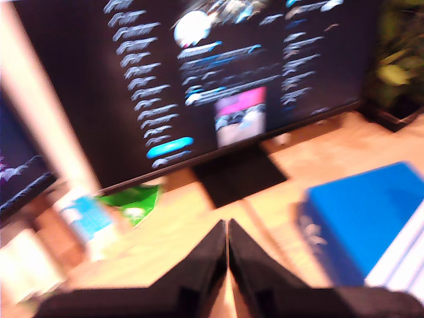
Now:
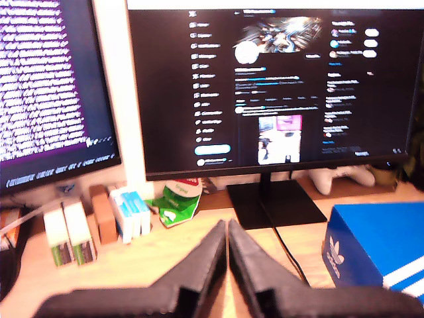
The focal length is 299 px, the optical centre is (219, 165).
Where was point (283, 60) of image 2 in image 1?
[240, 27]
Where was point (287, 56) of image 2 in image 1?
[244, 22]
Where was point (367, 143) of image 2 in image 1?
[327, 99]
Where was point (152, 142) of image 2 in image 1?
[97, 156]
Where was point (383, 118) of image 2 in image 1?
[344, 71]
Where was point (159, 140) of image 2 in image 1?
[105, 152]
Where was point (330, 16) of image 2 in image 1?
out of view
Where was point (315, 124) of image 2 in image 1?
[279, 92]
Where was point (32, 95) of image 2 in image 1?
out of view
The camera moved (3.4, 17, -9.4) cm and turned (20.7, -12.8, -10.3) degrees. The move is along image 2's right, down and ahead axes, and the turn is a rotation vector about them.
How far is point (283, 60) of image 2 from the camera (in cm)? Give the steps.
Same point in image 1: (240, 27)
Lens distortion: small
Without the rotation = (240, 27) rotated by (-20.7, 12.8, 10.3) degrees = (319, 152)
Disparity in y = 152 - 60 = 92 px
Pixels from centre = 152 - 165 = -13 px
Depth = (focal length * move down - pixels from centre * move ahead) / disparity = (299 * 17 - (-13) * (-9.4)) / 92 = (5083 - 122.2) / 92 = 4960.8 / 92 = 53.9 cm
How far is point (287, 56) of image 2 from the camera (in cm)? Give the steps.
Same point in image 1: (244, 22)
Lens distortion: small
Without the rotation = (244, 22) rotated by (-20.7, 12.8, 10.3) degrees = (323, 148)
Disparity in y = 148 - 56 = 92 px
Pixels from centre = 148 - 165 = -17 px
Depth = (focal length * move down - pixels from centre * move ahead) / disparity = (299 * 17 - (-17) * (-9.4)) / 92 = (5083 - 159.8) / 92 = 4923.2 / 92 = 53.5 cm
